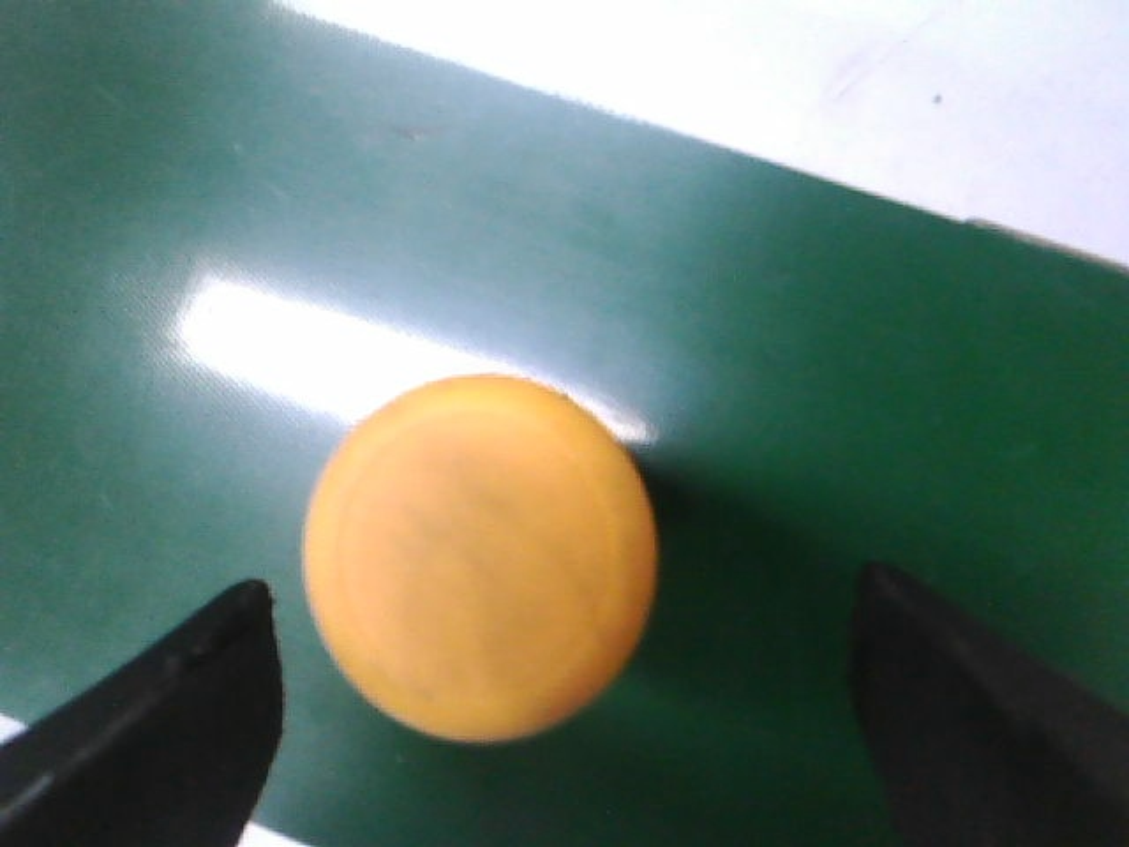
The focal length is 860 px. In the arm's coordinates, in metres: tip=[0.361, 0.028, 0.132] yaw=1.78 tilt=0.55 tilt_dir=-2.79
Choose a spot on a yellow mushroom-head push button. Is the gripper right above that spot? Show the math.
Yellow mushroom-head push button: pixel (478, 556)
Going straight down, the gripper lands at: (575, 640)
Gap right in the picture ≈ -0.010 m
Gap up in the picture ≈ 0.011 m
Picture right, in the arm's axes = (cos(yaw), sin(yaw)) = (cos(1.78), sin(1.78)) = (-0.208, 0.978)
Picture up, in the arm's axes = (-sin(yaw), cos(yaw)) = (-0.978, -0.208)
Move = gap right × picture right + gap up × picture up = -0.010 × (-0.208, 0.978) + 0.011 × (-0.978, -0.208) = (-0.009, -0.012) m
Target = tip + move = (0.361, 0.028) + (-0.009, -0.012) = (0.352, 0.016) m
Length of the move = √((-0.009)² + (-0.012)²) = 0.015 m
Lined up (within 0.02 m)? 0.015 < 0.02, so yes
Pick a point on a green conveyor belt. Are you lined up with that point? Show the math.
Green conveyor belt: pixel (831, 406)
Going straight down, the gripper lands at: (575, 640)
Gap right in the picture ≈ 0.046 m
Gap up in the picture ≈ 0.037 m
Picture right, in the arm's axes = (cos(yaw), sin(yaw)) = (cos(1.78), sin(1.78)) = (-0.208, 0.978)
Picture up, in the arm's axes = (-sin(yaw), cos(yaw)) = (-0.978, -0.208)
Move = gap right × picture right + gap up × picture up = 0.046 × (-0.208, 0.978) + 0.037 × (-0.978, -0.208) = (-0.046, 0.037) m
Target = tip + move = (0.361, 0.028) + (-0.046, 0.037) = (0.315, 0.065) m
Length of the move = √((-0.046)² + 0.037²) = 0.059 m
Lined up (within 0.02 m)? 0.059 ≥ 0.02, so no
